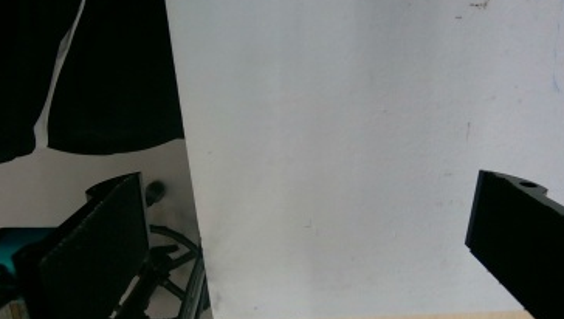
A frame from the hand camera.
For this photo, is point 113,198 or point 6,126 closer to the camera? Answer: point 113,198
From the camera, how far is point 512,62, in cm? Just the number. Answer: 27.0
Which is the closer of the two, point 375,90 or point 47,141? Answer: point 375,90
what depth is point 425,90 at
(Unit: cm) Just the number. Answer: 27.5
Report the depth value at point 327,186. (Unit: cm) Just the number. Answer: 29.6
